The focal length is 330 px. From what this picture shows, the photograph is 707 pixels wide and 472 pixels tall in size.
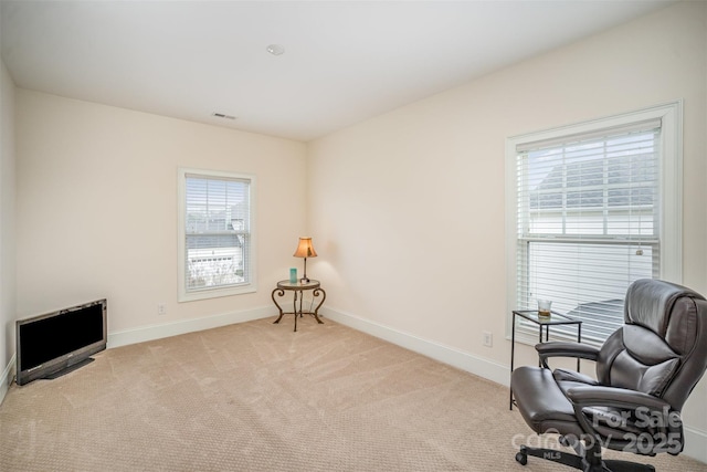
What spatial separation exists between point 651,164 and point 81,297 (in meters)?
5.08

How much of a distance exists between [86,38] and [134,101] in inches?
48.1

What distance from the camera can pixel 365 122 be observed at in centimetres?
418

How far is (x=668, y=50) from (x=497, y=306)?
2.05 metres

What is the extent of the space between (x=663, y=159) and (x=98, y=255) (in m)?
4.95

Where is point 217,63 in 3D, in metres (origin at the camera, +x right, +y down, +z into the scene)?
(-1.10, -1.40, 2.68)

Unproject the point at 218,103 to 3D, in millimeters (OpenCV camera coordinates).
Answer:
(-1446, -1417, 3541)

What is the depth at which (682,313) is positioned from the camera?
4.92 ft

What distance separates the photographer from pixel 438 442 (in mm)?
2068

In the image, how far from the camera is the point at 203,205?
14.2 ft

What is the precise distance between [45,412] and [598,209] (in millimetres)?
4190

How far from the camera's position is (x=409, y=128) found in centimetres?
361

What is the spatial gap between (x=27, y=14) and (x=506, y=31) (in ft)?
10.1

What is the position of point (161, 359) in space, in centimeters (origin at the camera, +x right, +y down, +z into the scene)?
(-192, 124, 333)

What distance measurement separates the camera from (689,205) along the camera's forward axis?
1.95 metres

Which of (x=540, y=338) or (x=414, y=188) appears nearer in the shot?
(x=540, y=338)

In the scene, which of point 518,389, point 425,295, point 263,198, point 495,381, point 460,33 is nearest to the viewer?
point 518,389

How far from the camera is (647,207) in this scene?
2141 mm

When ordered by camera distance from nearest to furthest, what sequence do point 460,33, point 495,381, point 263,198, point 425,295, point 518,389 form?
point 518,389, point 460,33, point 495,381, point 425,295, point 263,198

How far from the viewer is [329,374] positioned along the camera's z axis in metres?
3.03

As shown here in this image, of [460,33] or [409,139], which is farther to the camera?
[409,139]

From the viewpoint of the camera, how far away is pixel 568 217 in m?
2.52

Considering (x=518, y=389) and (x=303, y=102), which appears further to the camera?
(x=303, y=102)
